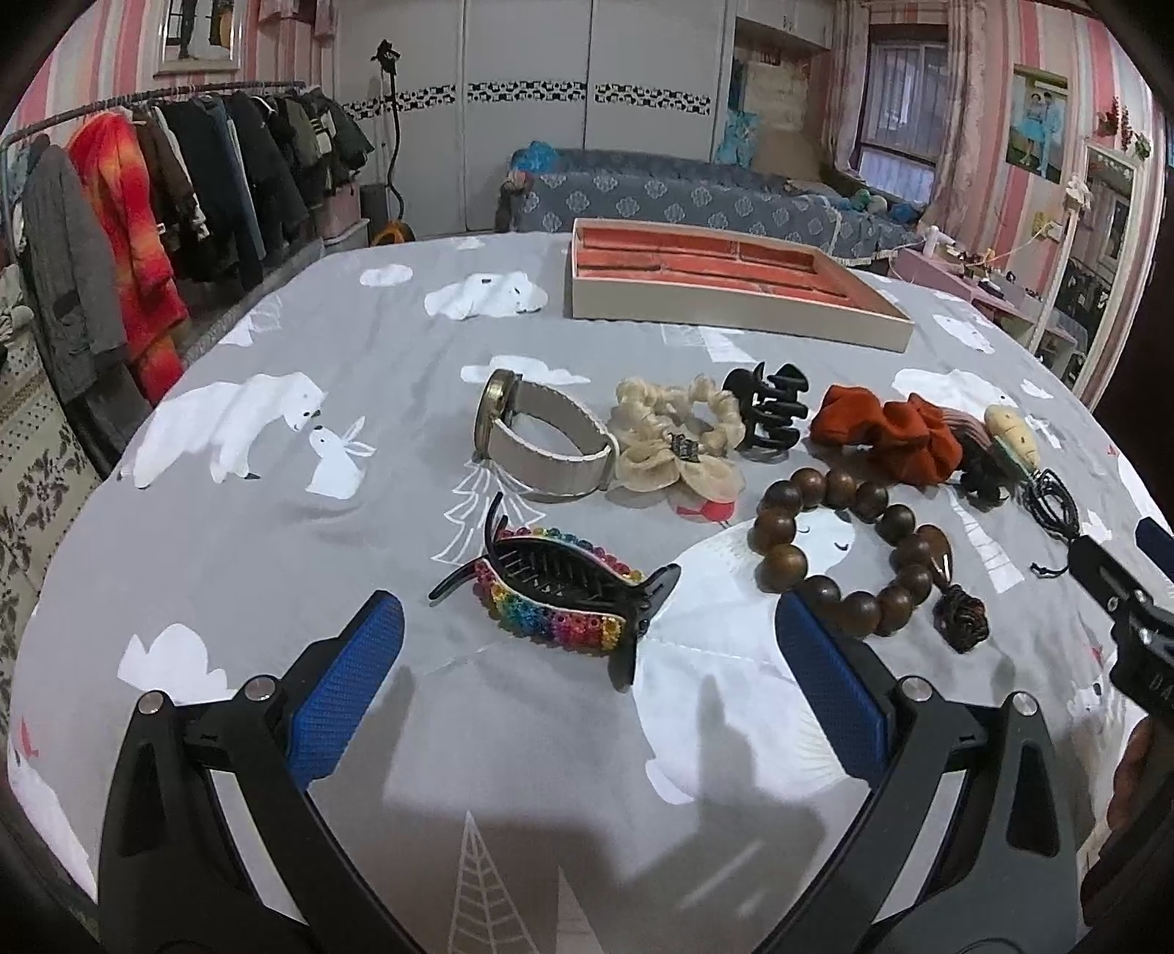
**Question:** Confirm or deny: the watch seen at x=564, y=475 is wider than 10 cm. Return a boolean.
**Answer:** False

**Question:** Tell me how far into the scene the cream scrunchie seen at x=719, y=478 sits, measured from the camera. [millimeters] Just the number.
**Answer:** 204

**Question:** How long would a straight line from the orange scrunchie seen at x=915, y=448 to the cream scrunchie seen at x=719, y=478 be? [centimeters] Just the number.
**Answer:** 12.0

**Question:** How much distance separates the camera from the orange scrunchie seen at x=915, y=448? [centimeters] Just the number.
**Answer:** 20.1

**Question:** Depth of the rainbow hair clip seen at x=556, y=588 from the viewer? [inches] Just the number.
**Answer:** 6.1

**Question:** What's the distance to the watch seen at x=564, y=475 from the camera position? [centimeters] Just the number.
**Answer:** 19.7

